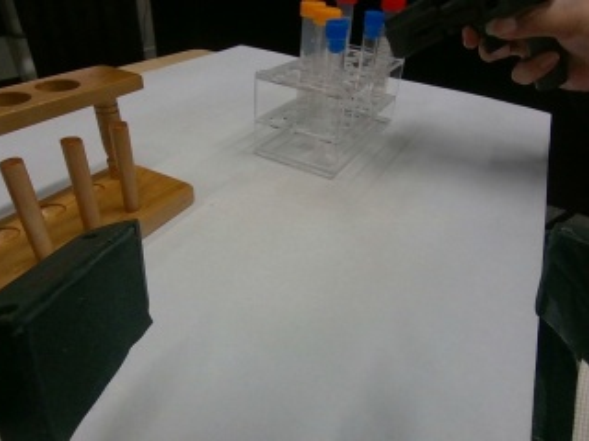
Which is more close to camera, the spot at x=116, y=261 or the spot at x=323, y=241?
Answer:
spot at x=116, y=261
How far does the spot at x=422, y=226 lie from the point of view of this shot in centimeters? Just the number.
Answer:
28.5
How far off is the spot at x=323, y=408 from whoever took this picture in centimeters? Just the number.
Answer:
16.9
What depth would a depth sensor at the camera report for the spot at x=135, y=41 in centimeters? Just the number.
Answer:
245.7
